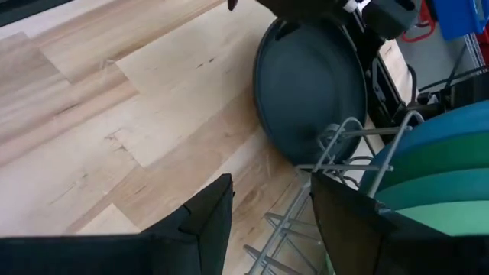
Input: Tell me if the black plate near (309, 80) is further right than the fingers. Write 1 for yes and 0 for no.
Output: 1
